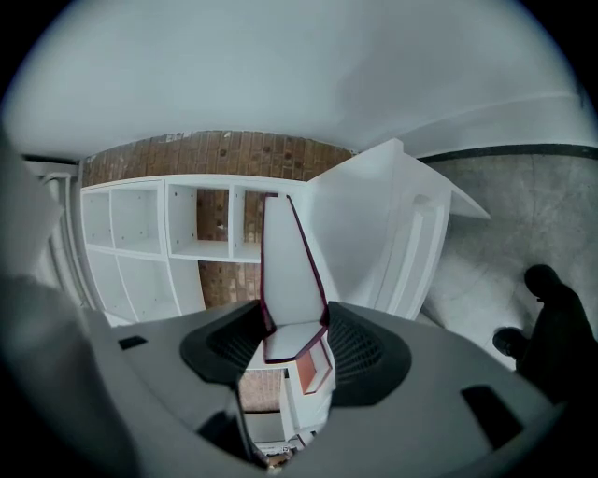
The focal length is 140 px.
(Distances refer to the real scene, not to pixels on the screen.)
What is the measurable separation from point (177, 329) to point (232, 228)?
45.0 cm

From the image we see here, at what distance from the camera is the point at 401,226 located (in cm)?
14.6

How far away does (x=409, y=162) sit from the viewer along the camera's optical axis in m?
0.132

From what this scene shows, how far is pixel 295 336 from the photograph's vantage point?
3.69 inches

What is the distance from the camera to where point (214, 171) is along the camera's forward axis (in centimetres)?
66.0

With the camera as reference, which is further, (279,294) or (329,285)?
(329,285)

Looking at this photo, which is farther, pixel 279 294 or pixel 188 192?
pixel 188 192

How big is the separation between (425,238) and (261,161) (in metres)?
0.767

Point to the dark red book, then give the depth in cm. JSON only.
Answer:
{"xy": [290, 266], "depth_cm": 10.8}

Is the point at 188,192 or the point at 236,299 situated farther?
the point at 236,299

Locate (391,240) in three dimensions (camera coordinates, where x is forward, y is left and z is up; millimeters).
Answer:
(147, -110, -5)

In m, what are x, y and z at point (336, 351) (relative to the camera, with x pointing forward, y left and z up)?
(0.078, -0.027, -0.078)

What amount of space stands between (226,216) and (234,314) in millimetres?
756

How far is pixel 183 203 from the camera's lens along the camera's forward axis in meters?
0.489

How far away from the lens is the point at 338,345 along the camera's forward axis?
7.6 centimetres

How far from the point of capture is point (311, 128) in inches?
23.48

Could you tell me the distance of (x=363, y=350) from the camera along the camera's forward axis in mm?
55

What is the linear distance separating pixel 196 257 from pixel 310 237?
16.14 inches
